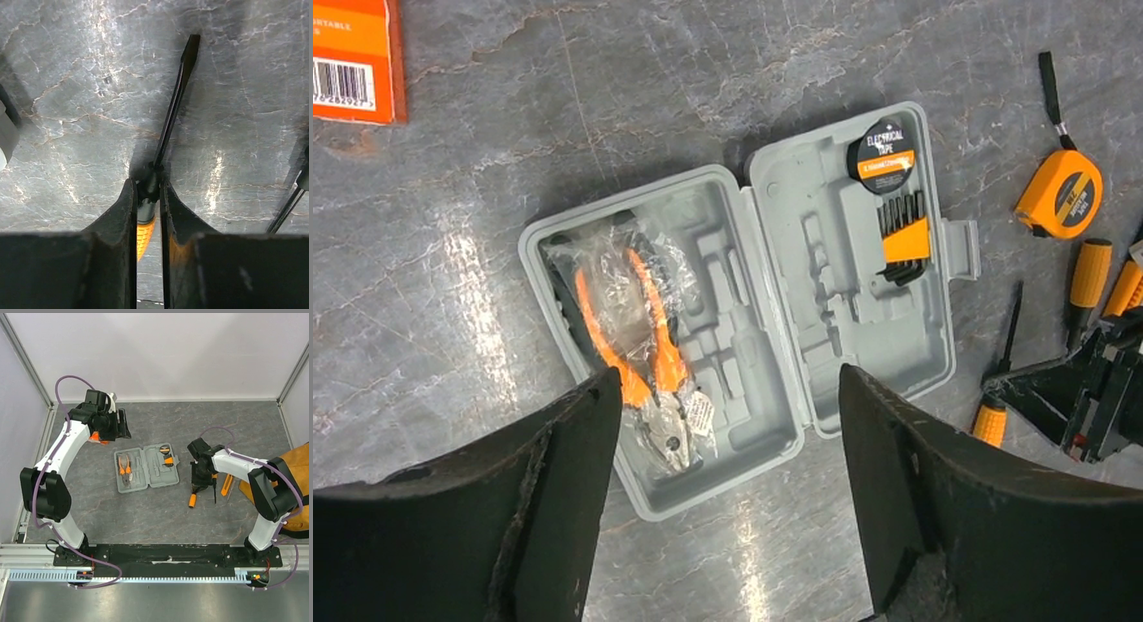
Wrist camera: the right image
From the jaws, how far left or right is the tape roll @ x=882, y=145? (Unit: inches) Looks like 3.7 in to the right.
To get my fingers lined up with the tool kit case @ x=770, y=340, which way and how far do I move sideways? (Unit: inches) 0.9 in to the right, roughly.
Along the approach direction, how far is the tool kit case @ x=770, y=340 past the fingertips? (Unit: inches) Roughly 4.4 in.
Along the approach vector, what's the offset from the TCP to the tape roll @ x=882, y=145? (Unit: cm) Looks like 19.8 cm.
